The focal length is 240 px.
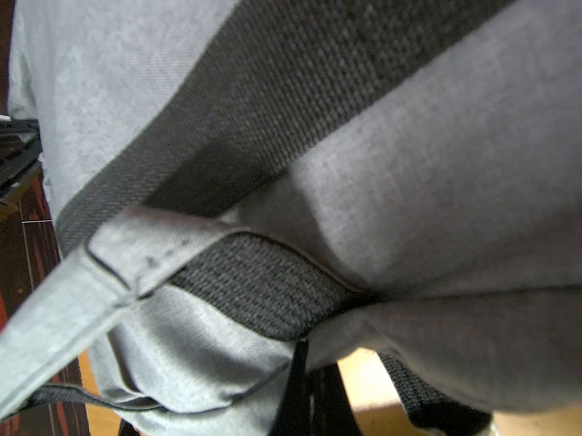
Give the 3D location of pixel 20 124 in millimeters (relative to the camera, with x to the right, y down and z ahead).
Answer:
(-259, -83, 245)

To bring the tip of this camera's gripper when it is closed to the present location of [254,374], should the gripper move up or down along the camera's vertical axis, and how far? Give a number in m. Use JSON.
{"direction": "down", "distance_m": 0.022}

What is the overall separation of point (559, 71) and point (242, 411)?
0.545 ft

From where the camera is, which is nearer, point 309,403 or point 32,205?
point 309,403

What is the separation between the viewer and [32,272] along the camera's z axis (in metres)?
0.549

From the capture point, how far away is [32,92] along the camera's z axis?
224 millimetres

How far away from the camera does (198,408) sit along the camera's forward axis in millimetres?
134

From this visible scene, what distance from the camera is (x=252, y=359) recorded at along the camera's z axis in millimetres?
120

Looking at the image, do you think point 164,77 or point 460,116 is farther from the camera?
point 164,77

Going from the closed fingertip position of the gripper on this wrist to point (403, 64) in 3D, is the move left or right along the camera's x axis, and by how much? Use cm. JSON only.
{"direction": "right", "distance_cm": 2.1}

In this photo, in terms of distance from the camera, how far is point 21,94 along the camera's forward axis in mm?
221

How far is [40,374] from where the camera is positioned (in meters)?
0.086

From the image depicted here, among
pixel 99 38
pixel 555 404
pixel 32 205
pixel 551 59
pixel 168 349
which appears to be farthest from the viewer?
pixel 32 205

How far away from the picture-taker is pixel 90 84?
0.108 m

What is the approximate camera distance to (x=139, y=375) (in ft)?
0.460

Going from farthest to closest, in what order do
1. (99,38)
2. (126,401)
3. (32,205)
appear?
(32,205)
(126,401)
(99,38)

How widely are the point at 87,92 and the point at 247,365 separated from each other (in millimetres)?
136

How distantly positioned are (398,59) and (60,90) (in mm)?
147

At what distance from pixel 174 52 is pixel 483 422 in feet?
0.536

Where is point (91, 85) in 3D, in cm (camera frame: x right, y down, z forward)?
(-8.5, -5.3, 10.8)

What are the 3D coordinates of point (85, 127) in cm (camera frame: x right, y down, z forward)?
(-9.4, -3.9, 11.5)

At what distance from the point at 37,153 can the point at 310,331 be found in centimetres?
33.2

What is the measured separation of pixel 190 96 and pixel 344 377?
0.158 meters

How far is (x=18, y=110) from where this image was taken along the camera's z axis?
0.761 ft

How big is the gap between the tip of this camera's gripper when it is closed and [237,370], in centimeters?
4.6

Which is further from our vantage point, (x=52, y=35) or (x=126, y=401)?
(x=126, y=401)

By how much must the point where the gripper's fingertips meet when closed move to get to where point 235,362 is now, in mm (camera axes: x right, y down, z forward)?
(-32, 16, 27)
